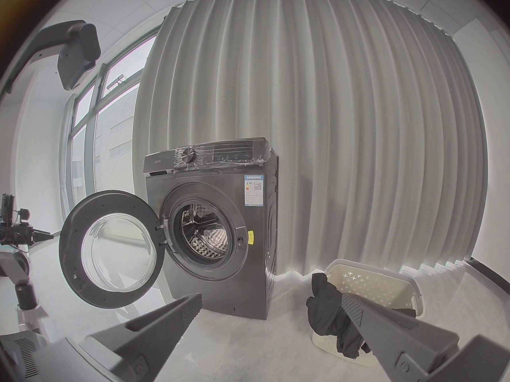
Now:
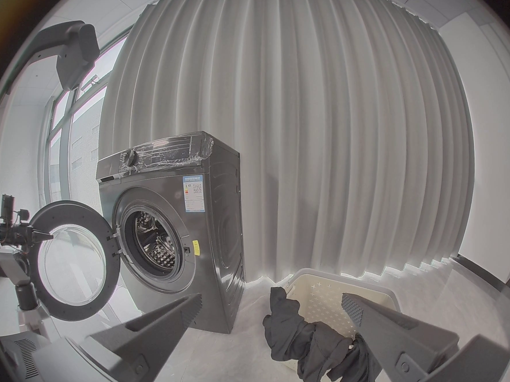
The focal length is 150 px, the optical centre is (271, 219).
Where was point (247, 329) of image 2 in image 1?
[280, 316]
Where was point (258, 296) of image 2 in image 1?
[288, 287]
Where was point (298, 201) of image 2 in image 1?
[328, 201]
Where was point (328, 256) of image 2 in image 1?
[352, 253]
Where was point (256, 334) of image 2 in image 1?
[289, 320]
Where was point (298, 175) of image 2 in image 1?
[328, 177]
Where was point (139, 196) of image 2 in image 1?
[194, 190]
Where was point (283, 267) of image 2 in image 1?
[310, 262]
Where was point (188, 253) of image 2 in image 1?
[241, 242]
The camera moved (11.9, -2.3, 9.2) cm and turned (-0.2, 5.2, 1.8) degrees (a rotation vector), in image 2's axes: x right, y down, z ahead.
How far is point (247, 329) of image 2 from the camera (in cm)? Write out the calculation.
Same point in image 1: (280, 316)
Lens distortion: too large to triangulate
Depth ≈ 63.3 cm
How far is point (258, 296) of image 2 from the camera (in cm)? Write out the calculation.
Same point in image 1: (288, 287)
Lens distortion: too large to triangulate
Depth ≈ 86.5 cm
